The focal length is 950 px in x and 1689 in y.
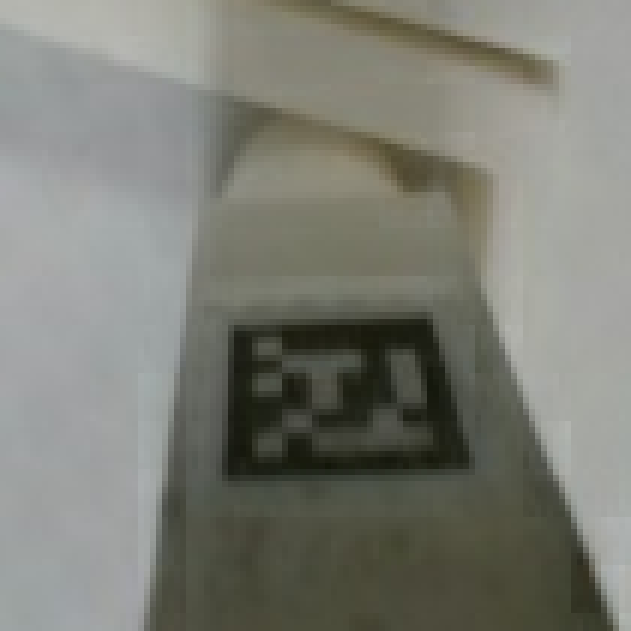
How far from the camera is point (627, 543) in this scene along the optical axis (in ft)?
0.413

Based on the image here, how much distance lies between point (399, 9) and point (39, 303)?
65 mm

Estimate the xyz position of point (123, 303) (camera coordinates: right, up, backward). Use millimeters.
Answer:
(-30, 1, -147)

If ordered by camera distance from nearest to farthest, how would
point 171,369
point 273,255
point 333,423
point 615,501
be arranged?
point 333,423
point 273,255
point 615,501
point 171,369

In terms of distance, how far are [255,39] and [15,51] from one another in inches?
1.79

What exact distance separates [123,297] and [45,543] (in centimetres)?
2.7

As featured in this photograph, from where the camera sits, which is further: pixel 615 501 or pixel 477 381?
pixel 615 501

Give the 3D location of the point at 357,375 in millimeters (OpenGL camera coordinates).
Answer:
(4, -3, -85)

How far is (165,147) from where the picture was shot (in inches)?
5.63

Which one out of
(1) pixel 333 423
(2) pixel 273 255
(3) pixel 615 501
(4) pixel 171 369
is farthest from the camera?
(4) pixel 171 369

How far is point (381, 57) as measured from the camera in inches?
4.56

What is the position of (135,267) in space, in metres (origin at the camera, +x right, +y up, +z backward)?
(-0.028, 0.004, -0.146)

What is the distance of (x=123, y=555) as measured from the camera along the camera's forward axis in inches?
6.04

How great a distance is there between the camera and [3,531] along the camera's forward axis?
15.2 cm

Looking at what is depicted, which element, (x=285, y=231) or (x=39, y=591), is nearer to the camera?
(x=285, y=231)

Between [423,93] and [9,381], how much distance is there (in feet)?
0.238

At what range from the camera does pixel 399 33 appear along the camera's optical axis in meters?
0.116

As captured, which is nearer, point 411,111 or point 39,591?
point 411,111

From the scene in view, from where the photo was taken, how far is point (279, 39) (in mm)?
115

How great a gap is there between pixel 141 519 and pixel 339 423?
7.9cm

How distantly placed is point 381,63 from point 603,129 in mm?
28

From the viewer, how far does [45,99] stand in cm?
14.1

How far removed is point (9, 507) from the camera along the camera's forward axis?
0.152m
